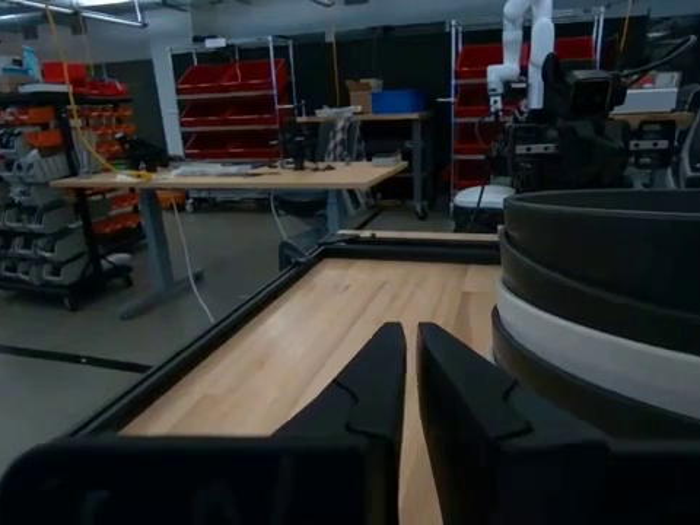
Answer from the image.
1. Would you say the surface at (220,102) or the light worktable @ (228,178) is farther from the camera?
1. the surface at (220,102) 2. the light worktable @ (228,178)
1
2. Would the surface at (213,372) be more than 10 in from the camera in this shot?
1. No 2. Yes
2
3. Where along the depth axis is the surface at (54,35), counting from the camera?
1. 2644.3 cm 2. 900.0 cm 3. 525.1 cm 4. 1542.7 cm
3
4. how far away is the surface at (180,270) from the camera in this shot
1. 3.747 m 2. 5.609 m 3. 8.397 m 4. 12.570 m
1
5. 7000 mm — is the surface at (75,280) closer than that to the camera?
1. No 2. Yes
2
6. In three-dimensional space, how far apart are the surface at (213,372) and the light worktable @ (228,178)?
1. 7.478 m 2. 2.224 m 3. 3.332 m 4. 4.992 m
2
